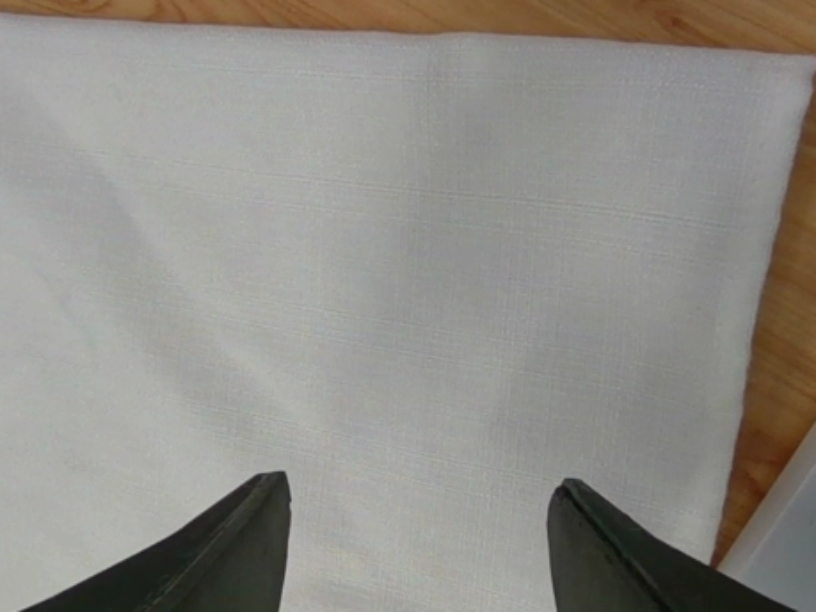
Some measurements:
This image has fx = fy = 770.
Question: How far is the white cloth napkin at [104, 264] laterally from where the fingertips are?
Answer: left 107 millimetres

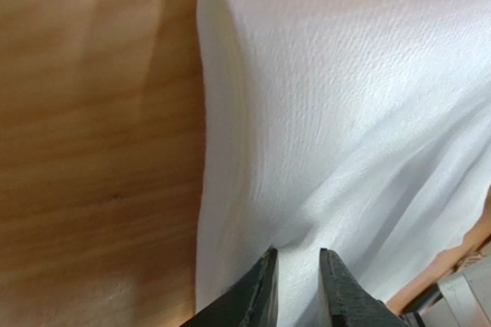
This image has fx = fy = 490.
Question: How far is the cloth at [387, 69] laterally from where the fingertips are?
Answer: right 17 millimetres

